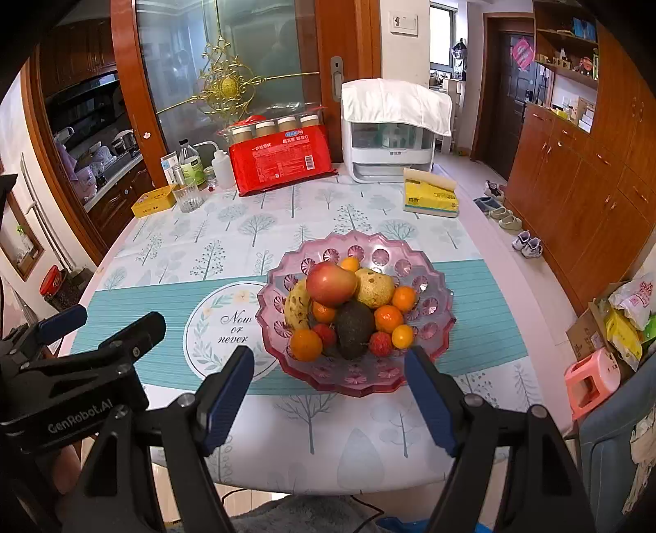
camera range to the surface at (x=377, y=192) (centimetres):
64.2
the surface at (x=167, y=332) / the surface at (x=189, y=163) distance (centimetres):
57.6
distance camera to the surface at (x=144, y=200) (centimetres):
68.5
